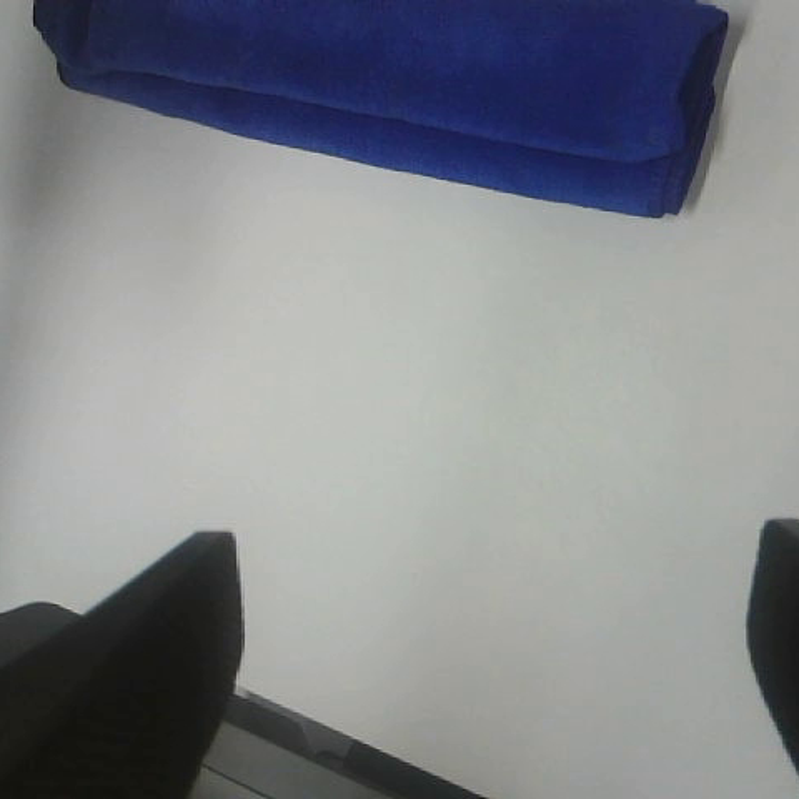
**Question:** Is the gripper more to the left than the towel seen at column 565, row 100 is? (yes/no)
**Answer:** Yes

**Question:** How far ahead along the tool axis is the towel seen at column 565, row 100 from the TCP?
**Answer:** 25.1 centimeters

